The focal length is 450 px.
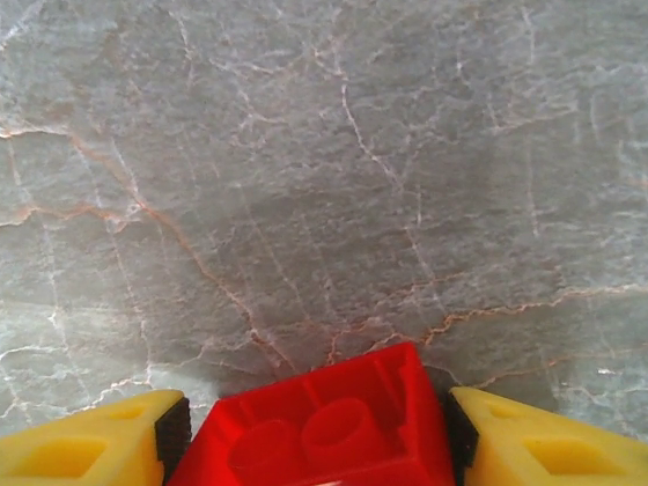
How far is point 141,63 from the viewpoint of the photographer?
0.084 meters

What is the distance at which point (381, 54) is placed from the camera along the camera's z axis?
0.249 ft

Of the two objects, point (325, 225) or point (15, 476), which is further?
point (325, 225)

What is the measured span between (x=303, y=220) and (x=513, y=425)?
0.051 m

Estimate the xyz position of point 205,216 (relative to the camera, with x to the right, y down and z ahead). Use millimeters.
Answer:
(-24, -5, 91)

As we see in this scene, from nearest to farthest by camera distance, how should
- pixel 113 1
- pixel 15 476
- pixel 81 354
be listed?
pixel 15 476 → pixel 113 1 → pixel 81 354

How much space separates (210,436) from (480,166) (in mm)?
72

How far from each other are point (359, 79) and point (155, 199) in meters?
0.047

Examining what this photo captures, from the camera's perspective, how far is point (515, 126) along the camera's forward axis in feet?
0.248

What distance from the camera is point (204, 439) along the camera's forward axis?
0.285 feet

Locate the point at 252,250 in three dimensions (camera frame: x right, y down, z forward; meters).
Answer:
(-0.014, 0.001, 0.091)

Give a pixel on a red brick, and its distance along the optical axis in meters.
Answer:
(321, 451), 0.073 meters

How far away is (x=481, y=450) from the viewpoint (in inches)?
2.99

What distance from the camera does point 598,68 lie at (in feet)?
0.233

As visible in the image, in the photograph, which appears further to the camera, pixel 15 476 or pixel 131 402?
pixel 131 402

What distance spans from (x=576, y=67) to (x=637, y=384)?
0.193 ft

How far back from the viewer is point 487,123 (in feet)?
0.250

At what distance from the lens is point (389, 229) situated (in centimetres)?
8.5
